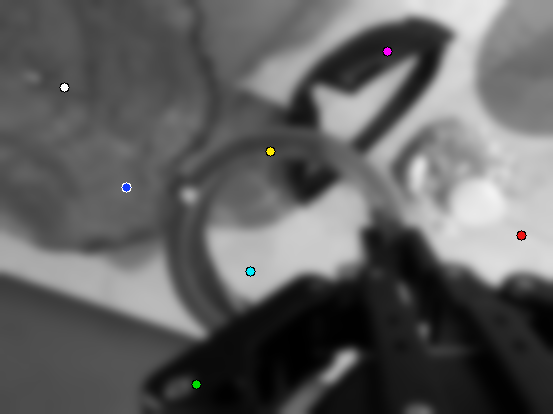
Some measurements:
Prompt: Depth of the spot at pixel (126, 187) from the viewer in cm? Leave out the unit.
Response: 26.6

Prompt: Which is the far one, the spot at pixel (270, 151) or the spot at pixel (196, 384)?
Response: spot at pixel (270, 151)

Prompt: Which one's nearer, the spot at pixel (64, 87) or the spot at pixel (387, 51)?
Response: spot at pixel (387, 51)

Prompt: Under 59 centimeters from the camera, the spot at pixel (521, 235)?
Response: Yes

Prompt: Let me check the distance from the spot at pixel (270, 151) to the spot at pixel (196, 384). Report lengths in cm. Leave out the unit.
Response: 9.3

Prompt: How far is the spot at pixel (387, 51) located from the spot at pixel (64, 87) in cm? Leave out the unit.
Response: 18.5

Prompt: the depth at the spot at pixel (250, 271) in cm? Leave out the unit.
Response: 33.4

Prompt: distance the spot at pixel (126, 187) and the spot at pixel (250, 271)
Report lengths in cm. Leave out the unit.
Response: 11.6

